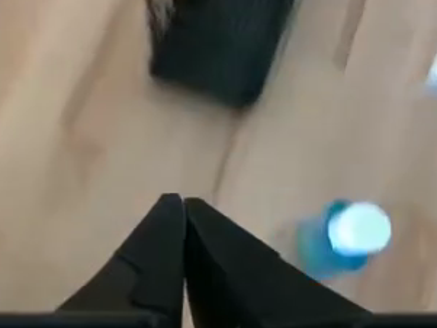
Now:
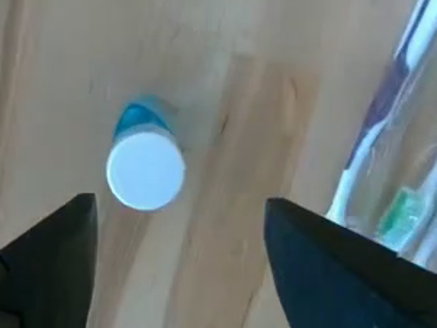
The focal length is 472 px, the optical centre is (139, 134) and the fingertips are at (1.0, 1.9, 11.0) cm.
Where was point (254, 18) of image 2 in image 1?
[389, 179]
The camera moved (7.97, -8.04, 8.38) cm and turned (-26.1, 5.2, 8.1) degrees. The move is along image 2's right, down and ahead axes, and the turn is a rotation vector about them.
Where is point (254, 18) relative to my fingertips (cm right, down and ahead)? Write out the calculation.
Match in image 1: (389, 179)
Lens distortion: small
Corrected for the turn = (389, 179) rotated by (26.1, -5.2, -8.1) degrees = (342, -76)
Disparity in y = -76 - 18 = -94 px
Pixels from centre = -76 - 134 = -210 px
Depth = (focal length * move down - pixels from centre * move ahead) / disparity = (472 * (-8.04) - (-210) * 8.38) / (-94) = (-3794.88 - (-1759.8)) / (-94) = -2035.08 / (-94) = 21.6 cm
Right of the camera = (x - centre x) * depth / focal length = (254 - 139) * 21.6 / 472 = 5.3 cm
Down from the camera = (y - centre y) * depth / focal length = (18 - 134) * 21.6 / 472 = -5.3 cm
Offset = (right, down, depth) - fingertips = (5.3, -5.3, 21.6) - (1.0, 1.9, 11.0) = (4.3, -7.2, 10.6) cm
Would closing now pinch that exact spot? no
